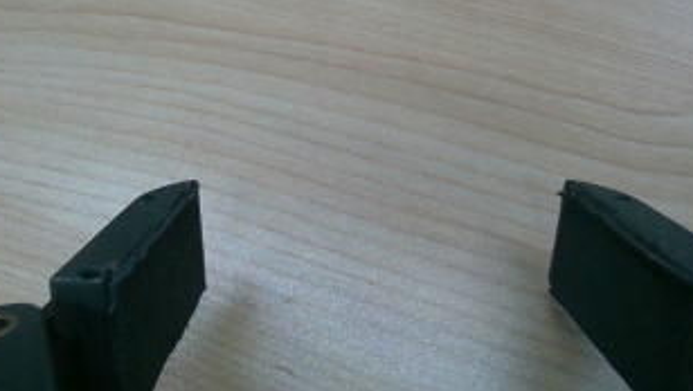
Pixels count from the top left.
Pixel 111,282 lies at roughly 6.3 centimetres from the camera.
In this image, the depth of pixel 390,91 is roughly 14.1 centimetres.
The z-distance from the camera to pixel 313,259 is 11.7 centimetres.
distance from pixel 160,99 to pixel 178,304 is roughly 8.1 centimetres
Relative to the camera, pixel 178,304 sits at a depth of 8.3 centimetres.
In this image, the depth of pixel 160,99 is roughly 14.3 centimetres.
